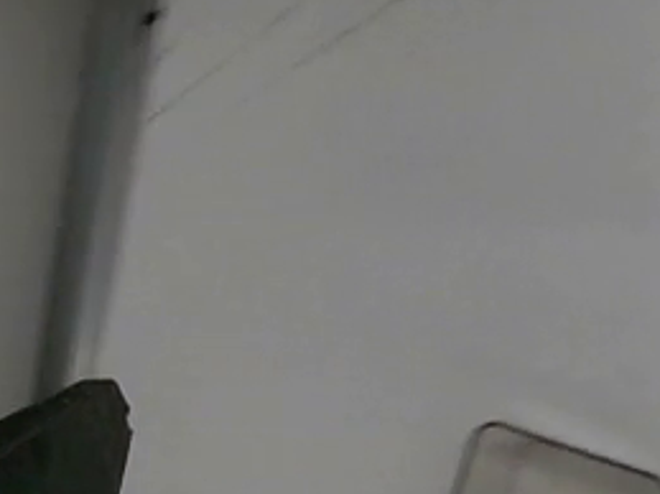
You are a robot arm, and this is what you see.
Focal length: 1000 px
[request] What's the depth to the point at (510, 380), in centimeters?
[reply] 42.7
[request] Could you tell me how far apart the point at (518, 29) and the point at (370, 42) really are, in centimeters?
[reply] 7.8
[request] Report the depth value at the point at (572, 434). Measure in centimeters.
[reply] 40.8
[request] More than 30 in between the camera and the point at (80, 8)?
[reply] No.
